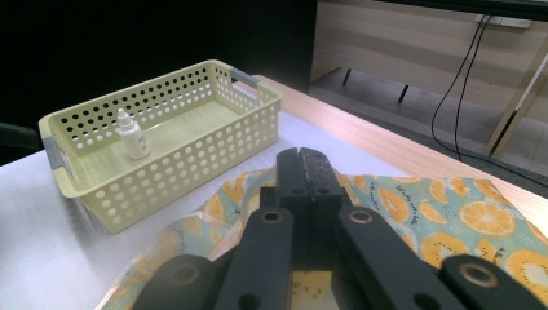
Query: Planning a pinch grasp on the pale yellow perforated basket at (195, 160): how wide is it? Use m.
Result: 0.282 m.
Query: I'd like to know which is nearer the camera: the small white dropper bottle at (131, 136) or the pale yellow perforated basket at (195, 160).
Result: The pale yellow perforated basket.
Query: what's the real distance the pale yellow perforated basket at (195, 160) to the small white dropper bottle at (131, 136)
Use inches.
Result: 5.1 in.
